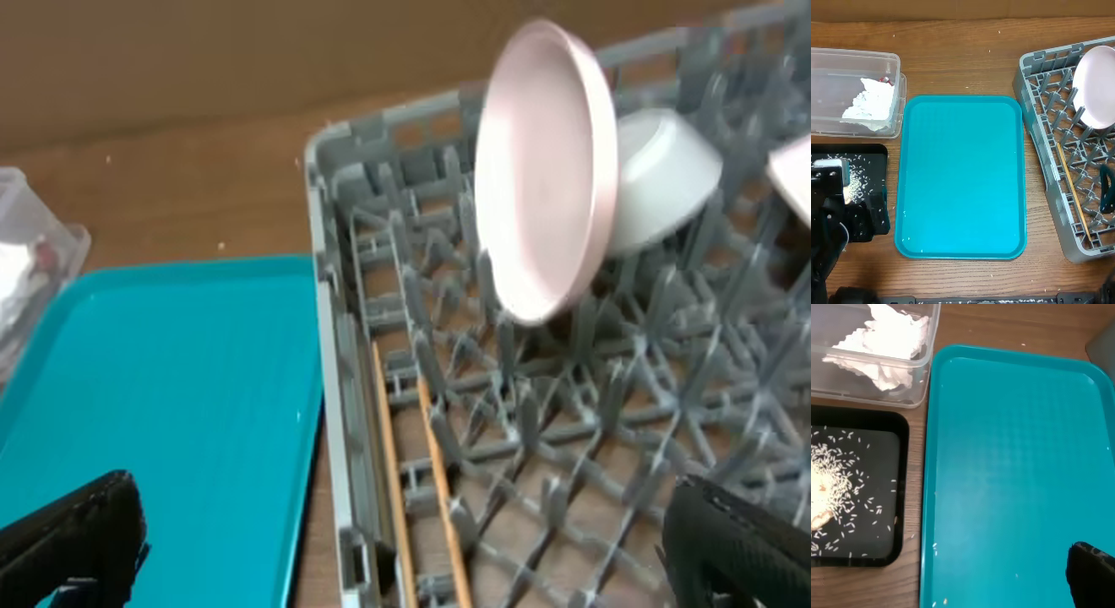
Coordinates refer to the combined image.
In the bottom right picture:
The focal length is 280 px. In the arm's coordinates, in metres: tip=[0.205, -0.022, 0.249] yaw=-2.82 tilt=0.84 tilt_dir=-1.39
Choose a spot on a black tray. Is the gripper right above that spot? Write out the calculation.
Black tray: pixel (885, 548)
Spot straight below the gripper: (900, 560)
Gap right in the picture ≈ -0.018 m
Gap up in the picture ≈ 0.015 m
Picture right, in the arm's axes = (cos(yaw), sin(yaw)) = (cos(-2.82), sin(-2.82)) = (-0.949, -0.316)
Picture up, in the arm's axes = (-sin(yaw), cos(yaw)) = (0.316, -0.949)
Move = gap right · picture right + gap up · picture up = -0.018 · (-0.949, -0.316) + 0.015 · (0.316, -0.949) = (0.022, -0.009) m
Target = tip + move = (0.205, -0.022) + (0.022, -0.009) = (0.227, -0.031) m
Distance to move = √(0.022² + (-0.009)²) = 0.024 m
Lined up (within 0.02 m)? 0.024 ≥ 0.02, so no
